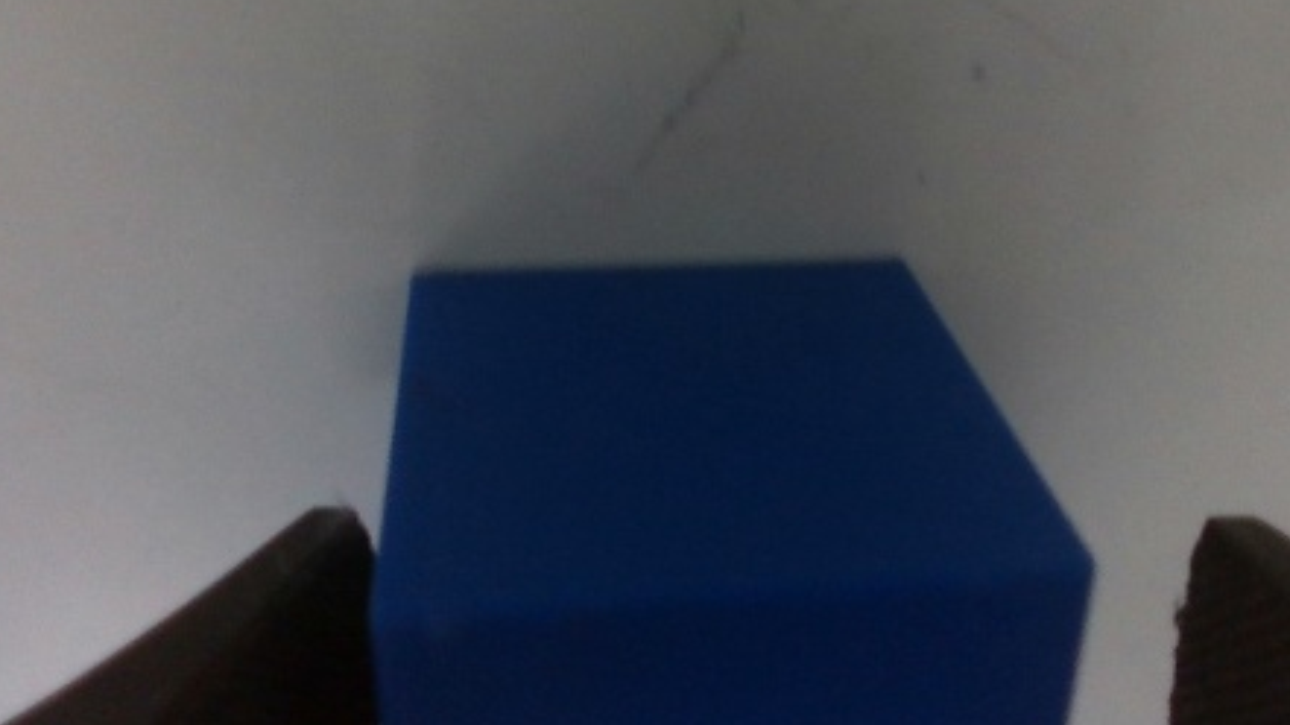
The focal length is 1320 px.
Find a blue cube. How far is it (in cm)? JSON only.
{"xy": [732, 577], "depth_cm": 9.7}
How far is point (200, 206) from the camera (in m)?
0.133
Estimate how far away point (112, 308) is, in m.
0.136
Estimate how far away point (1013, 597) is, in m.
0.103
